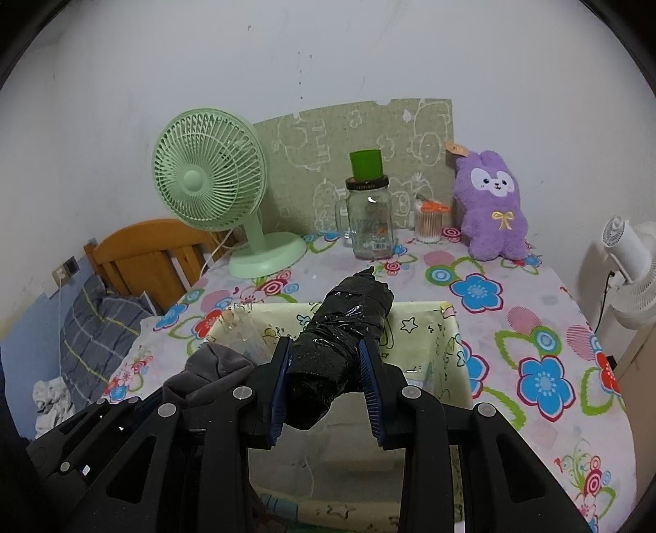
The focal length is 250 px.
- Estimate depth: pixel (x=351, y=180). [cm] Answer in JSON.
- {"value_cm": 38.5}
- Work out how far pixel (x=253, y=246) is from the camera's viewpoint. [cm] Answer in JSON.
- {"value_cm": 49.7}
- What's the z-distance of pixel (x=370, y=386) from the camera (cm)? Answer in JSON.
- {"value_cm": 8.8}
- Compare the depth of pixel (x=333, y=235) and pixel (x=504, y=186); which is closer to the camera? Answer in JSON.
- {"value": "pixel (x=504, y=186)"}
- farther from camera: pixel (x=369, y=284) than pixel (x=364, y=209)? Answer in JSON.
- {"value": false}
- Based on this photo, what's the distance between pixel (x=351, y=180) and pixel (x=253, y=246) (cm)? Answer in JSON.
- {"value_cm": 23.6}
